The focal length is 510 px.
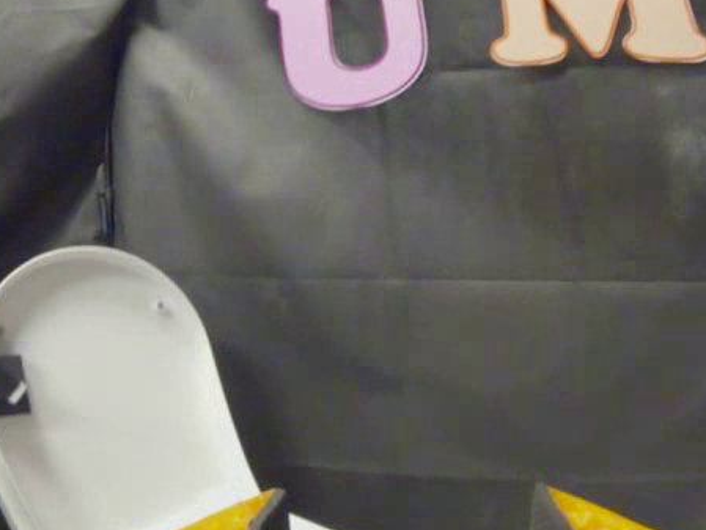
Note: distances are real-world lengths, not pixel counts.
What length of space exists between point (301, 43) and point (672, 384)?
0.87 meters

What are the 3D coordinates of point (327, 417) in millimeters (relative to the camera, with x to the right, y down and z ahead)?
(-49, 301, 857)

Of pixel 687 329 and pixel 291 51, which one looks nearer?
pixel 687 329

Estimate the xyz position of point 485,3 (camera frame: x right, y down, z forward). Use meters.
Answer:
(0.183, -0.459, 0.670)

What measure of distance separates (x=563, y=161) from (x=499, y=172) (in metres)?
0.10

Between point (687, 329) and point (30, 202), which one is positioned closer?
point (687, 329)

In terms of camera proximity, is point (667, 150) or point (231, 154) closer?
point (667, 150)

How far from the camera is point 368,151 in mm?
786

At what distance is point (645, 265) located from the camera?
636 mm

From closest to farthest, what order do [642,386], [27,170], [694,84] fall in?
[694,84], [642,386], [27,170]

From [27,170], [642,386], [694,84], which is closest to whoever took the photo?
[694,84]

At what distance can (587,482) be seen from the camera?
0.69 meters

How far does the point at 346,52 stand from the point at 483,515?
3.008ft

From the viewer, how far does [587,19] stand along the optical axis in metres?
0.61

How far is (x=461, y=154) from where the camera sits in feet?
2.38

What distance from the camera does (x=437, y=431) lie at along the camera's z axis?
2.556ft

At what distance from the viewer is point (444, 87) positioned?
28.44 inches

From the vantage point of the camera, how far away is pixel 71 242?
2.813 ft

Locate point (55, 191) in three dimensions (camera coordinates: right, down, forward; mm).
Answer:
(-536, -158, 808)

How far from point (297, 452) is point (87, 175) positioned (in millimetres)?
711

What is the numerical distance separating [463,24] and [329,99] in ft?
0.83

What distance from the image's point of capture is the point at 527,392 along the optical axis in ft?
2.35

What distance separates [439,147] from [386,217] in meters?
0.15
